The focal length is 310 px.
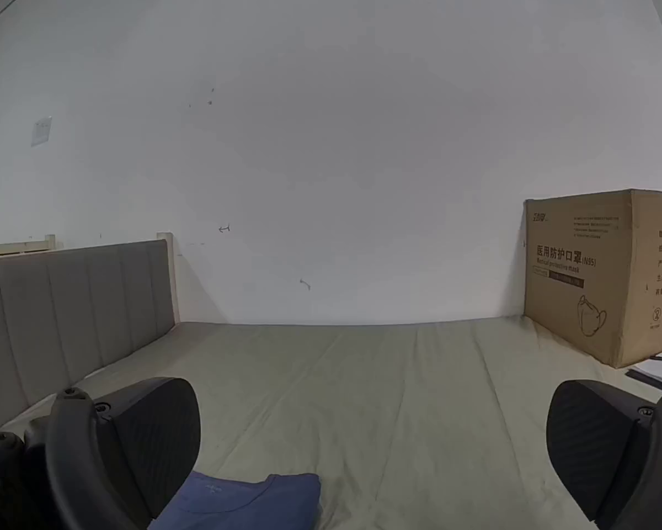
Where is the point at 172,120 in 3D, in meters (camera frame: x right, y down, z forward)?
(-0.723, -0.610, 1.191)

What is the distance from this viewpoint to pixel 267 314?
1.266 meters

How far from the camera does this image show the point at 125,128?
3.979 ft

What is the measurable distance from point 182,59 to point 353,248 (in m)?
1.180

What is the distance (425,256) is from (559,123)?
0.881 metres

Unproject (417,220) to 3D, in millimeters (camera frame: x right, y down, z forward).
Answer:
(332, -172, 1167)

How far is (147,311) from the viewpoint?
1044 mm

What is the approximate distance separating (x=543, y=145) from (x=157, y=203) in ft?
5.597

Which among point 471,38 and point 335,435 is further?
point 471,38

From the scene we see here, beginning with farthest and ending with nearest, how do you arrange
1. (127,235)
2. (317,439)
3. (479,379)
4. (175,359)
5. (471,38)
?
1. (127,235)
2. (471,38)
3. (175,359)
4. (479,379)
5. (317,439)

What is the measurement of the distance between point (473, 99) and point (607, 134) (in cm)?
74.9

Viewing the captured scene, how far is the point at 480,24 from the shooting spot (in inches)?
39.68

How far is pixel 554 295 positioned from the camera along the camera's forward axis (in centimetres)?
92.8

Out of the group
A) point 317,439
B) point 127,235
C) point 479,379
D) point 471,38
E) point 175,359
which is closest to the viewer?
point 317,439

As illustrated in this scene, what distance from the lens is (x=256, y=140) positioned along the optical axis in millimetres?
1176

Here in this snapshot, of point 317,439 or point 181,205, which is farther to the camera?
point 181,205

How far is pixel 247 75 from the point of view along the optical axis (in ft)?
3.737

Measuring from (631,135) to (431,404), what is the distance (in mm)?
1649

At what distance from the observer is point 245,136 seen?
46.34 inches

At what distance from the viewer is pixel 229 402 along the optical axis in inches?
26.48

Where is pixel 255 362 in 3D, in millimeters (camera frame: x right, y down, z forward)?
(-227, 290, 897)

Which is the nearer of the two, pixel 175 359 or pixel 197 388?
pixel 197 388

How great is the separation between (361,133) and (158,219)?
3.102 feet
